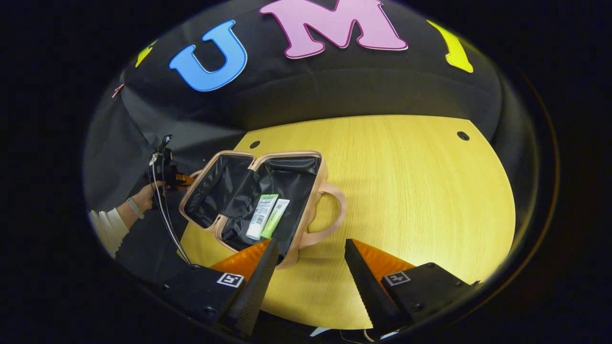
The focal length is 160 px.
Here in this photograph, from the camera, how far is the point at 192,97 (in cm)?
45.4

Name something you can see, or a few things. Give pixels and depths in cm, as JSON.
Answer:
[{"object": "wooden table", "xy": [420, 201], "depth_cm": 28.9}, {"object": "pink suitcase", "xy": [321, 173], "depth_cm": 36.3}, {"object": "green tube", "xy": [275, 219], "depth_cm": 36.3}]

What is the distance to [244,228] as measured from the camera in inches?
14.52

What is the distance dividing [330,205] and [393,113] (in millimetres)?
472

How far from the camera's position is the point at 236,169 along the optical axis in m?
0.49

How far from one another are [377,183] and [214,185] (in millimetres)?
538

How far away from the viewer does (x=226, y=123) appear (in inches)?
25.47

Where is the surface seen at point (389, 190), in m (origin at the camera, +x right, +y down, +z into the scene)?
(0.205, 0.041, 0.338)

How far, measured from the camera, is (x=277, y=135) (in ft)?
2.13

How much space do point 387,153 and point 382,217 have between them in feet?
0.73

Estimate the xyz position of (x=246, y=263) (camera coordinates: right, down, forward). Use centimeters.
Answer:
(-4.6, 7.4, 9.1)

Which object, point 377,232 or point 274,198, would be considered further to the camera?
point 274,198

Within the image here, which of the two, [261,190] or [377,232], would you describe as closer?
[377,232]

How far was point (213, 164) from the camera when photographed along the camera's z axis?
500 millimetres

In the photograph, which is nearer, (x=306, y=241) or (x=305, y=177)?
(x=306, y=241)

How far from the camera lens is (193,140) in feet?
2.09

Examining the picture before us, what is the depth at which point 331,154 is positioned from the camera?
0.48 m

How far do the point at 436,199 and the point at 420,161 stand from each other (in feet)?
0.46
